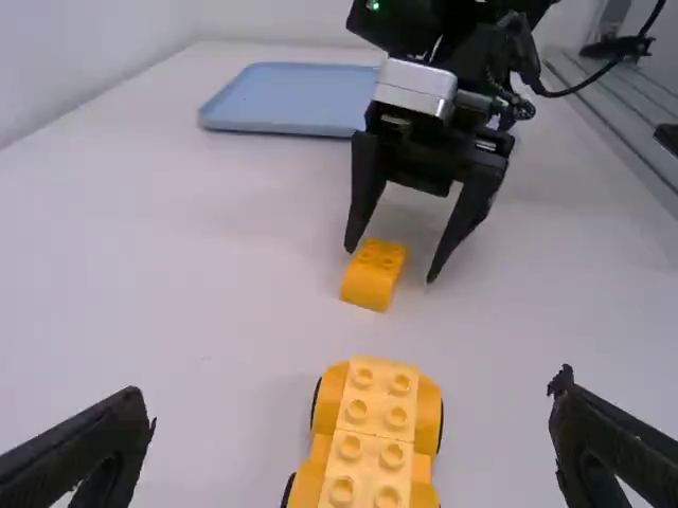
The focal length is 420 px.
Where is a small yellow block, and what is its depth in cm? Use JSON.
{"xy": [373, 272], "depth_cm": 26.7}
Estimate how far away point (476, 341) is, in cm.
25.3
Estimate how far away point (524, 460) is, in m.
0.196
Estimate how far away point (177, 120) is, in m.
0.507
